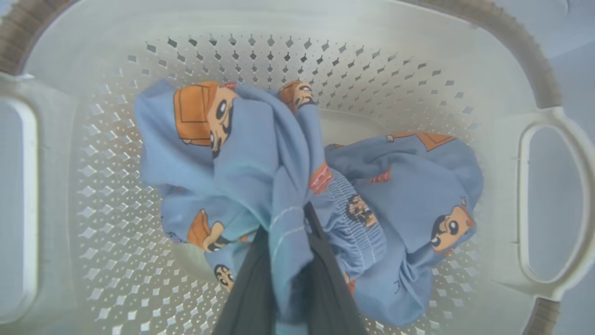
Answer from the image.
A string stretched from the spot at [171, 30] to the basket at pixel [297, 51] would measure 79 mm.
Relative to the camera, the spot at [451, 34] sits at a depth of 131 mm.
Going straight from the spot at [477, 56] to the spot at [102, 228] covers 254 mm.
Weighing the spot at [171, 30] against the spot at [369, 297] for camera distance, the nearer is the spot at [171, 30].
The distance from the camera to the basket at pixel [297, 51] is 159 mm.
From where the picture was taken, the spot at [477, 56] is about 136 mm away.
